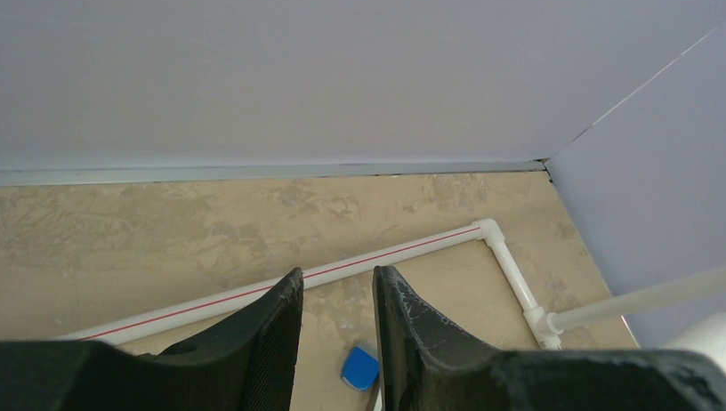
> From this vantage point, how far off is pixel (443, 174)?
about 74.5 cm
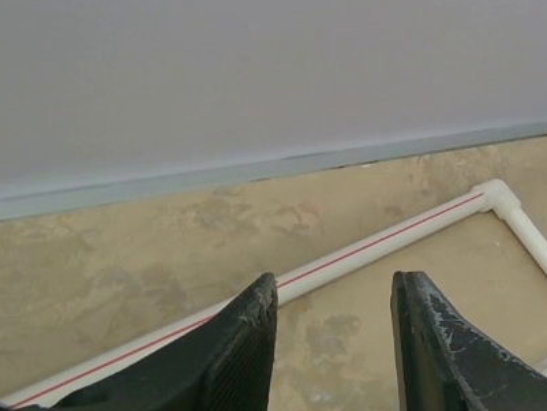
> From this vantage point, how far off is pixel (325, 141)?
about 70.1 cm
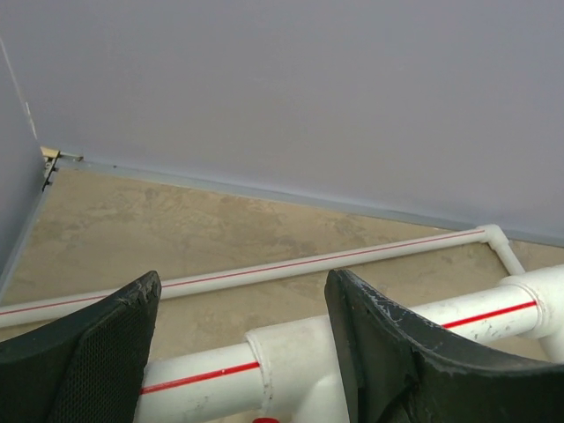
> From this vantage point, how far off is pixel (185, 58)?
about 48.9 cm
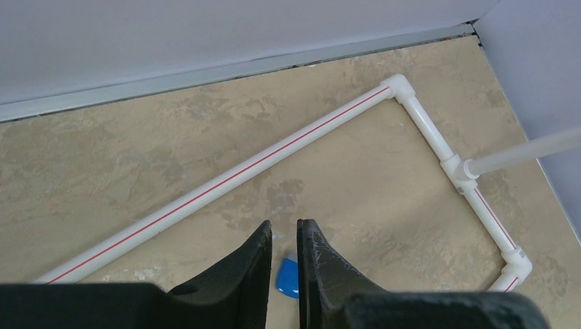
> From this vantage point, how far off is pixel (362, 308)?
about 3.3 cm
